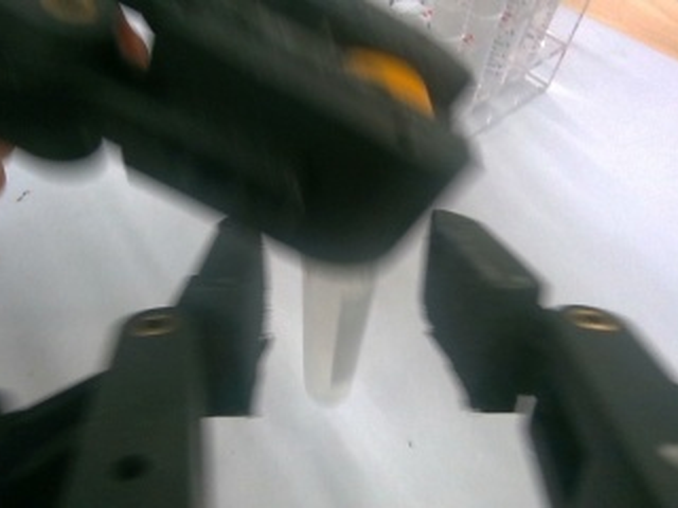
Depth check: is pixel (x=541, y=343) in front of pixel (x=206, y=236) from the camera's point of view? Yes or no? yes
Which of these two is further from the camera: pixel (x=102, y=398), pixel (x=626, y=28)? pixel (x=626, y=28)
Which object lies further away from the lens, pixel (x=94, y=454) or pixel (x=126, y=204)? pixel (x=126, y=204)
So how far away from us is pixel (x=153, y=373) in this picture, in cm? 7.2
